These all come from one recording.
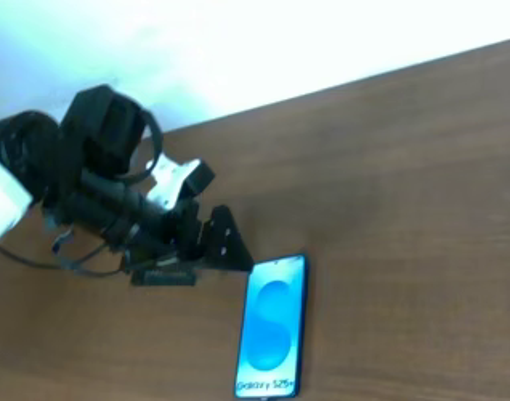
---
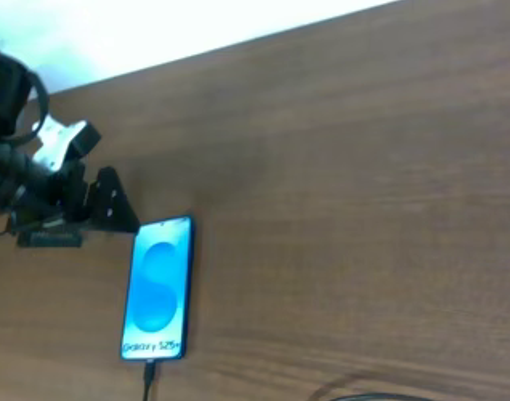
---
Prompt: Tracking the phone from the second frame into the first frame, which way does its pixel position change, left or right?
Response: right

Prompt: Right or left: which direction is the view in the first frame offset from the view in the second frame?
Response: left

